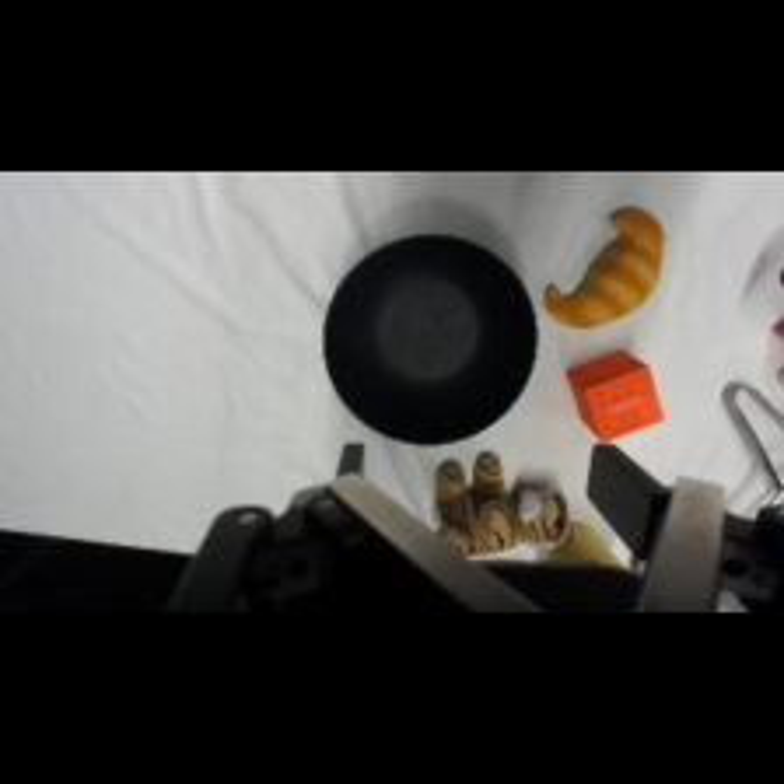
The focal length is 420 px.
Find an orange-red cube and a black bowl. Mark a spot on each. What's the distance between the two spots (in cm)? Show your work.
Orange-red cube: at (617, 397), depth ≈ 36.9 cm
Black bowl: at (428, 341), depth ≈ 40.2 cm
Difference in the image plane ≈ 17.1 cm
Depth difference = 40.2 - 36.9 = 3.3 cm
Distance = √(difference in the image plane² + depth difference²) = √(17.1² + 3.3²) = 17.4 cm
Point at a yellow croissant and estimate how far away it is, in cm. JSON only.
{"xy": [624, 274], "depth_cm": 35.5}
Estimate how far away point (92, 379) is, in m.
0.444
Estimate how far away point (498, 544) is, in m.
0.412
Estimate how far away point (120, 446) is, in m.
0.470
